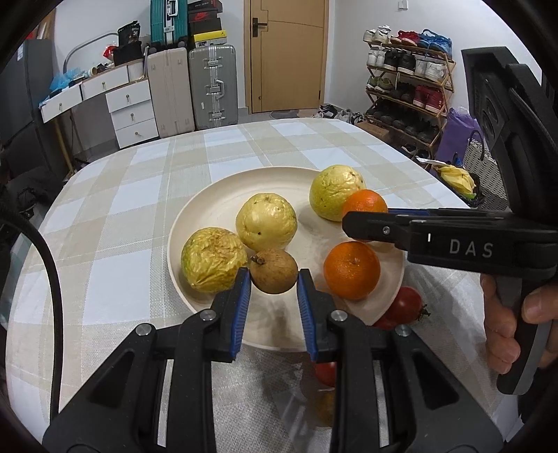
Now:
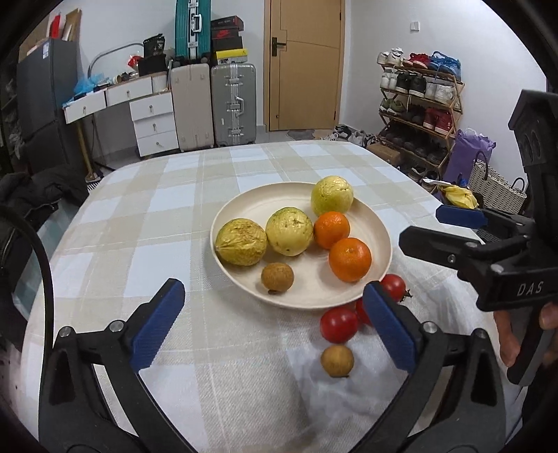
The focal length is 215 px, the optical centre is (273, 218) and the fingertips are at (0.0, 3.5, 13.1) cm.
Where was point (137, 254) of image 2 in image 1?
[95, 269]
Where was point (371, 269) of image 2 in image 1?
[379, 283]
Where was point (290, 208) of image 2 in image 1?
[266, 195]
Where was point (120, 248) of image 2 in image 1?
[79, 262]
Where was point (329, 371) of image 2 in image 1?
[326, 424]
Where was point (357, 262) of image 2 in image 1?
[362, 276]
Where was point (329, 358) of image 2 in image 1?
[327, 409]
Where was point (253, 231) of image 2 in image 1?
[226, 241]
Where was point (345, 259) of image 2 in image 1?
[347, 273]
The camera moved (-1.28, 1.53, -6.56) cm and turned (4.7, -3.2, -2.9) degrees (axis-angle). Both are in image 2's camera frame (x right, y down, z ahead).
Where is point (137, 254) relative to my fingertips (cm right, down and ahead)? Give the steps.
Same point in image 1: (95, 269)
Lens distortion: too large to triangulate
Depth ≈ 25.8 cm
Right of the camera ≈ -19.3 cm
Down from the camera ≈ 5.0 cm
From the fingertips = (right, down, depth) − fingertips = (-19.3, 5.0, 25.8) − (0.0, 3.5, 13.1) = (-19.3, 1.5, 12.7) cm
Would the fingertips close on that exact spot? no
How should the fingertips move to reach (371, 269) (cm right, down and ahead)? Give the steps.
Same point in image 1: (379, 283)
Lens distortion: large, but it mostly cancels out here
Corrected for the turn = (379, 283) rotated by (-4.7, 3.2, 2.9) degrees = (394, 311)
Shift in y = 311 − 269 = 42 px
Pixels from centre = 311 − 218 = 93 px
Depth = (focal length × move down − pixels from centre × move ahead) / shift = (215 × 1.53 − 93 × (-6.56)) / 42 = (328.95 − (-610.08)) / 42 = 939.03 / 42 = 22.4 cm
Right of the camera ≈ 11.3 cm
Down from the camera ≈ 5.9 cm
From the fingertips = (right, down, depth) − fingertips = (11.3, 5.9, 22.4) − (0.0, 3.5, 13.1) = (11.3, 2.4, 9.3) cm
Would the fingertips close on that exact spot? no
